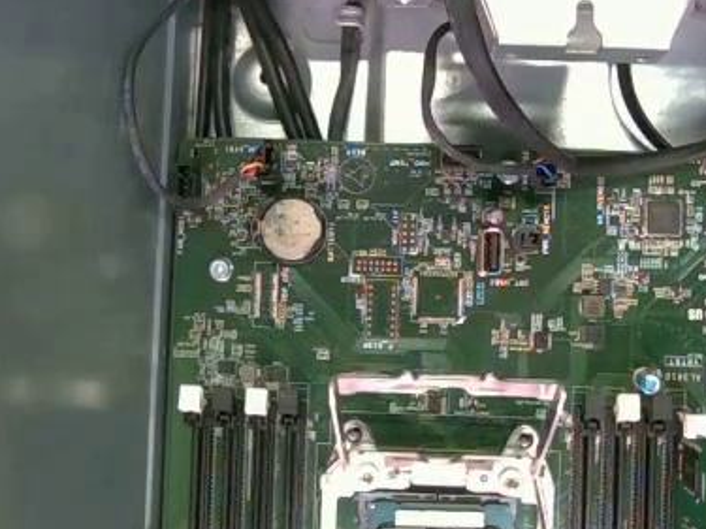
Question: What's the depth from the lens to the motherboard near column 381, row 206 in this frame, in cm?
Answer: 24.8 cm from the camera.

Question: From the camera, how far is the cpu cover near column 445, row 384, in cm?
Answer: 24.5 cm.

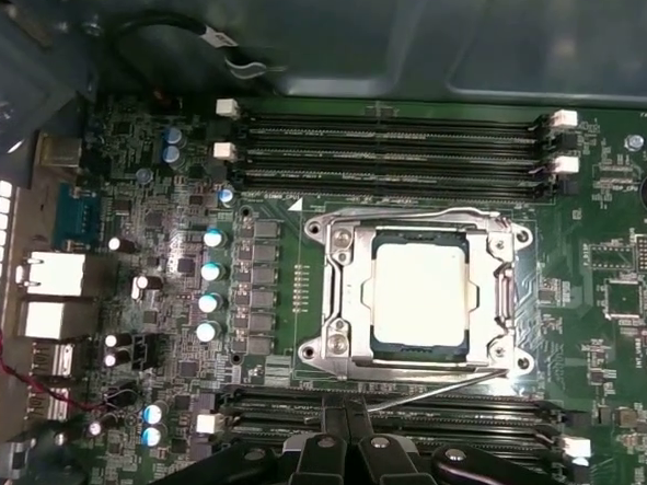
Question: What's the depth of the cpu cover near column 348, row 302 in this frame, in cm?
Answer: 18.8 cm from the camera.

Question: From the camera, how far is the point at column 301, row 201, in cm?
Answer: 20.0 cm.

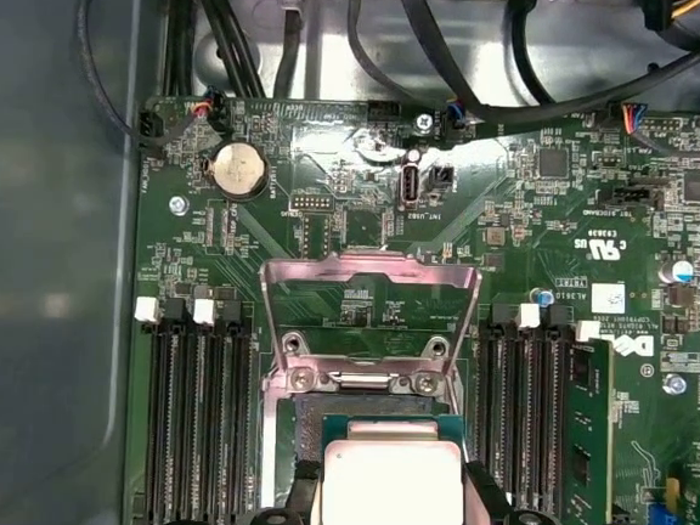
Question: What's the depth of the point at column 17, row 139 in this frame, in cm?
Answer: 12.5 cm from the camera.

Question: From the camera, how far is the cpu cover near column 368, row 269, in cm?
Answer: 18.6 cm.

